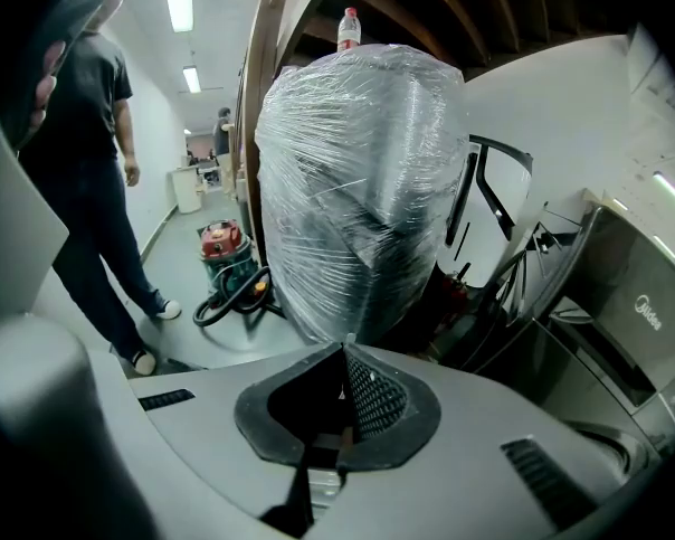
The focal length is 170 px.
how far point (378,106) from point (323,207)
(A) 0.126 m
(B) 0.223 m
(B)
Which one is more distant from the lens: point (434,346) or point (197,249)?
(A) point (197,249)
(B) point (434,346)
(A)
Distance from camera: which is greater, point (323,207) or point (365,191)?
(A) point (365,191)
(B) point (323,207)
(B)
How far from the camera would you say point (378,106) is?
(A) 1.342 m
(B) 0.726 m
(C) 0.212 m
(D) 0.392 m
(C)
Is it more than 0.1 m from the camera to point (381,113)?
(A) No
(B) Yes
(B)
